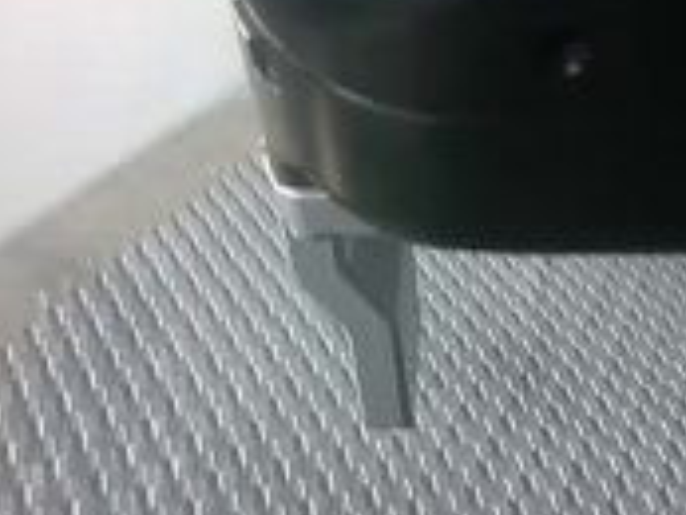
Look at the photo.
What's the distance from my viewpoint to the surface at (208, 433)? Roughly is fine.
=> 21 in
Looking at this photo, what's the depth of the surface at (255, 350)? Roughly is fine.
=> 23 in
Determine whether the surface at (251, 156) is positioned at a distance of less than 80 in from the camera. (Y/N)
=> Y
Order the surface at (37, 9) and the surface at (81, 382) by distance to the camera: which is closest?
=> the surface at (81, 382)
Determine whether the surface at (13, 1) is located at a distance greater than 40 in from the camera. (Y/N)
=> Y
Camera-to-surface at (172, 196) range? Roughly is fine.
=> 29 in
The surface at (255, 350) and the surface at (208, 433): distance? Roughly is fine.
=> 3 in
